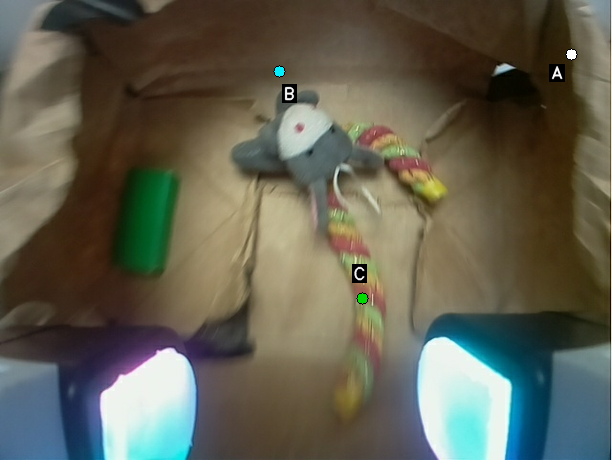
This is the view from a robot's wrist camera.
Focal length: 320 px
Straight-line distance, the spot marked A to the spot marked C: 0.143 metres.
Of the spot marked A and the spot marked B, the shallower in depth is the spot marked A.
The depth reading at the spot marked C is 0.181 metres.
